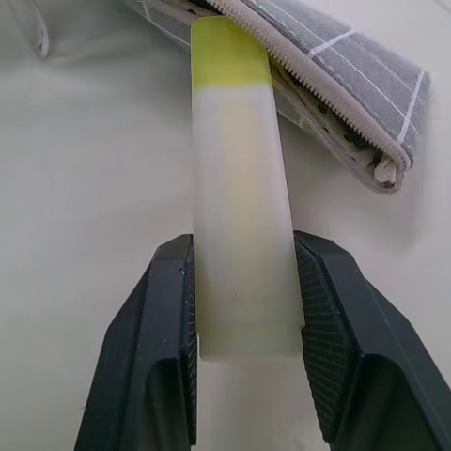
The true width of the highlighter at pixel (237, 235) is 0.9 in.
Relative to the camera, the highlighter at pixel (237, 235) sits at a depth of 3.5 in.
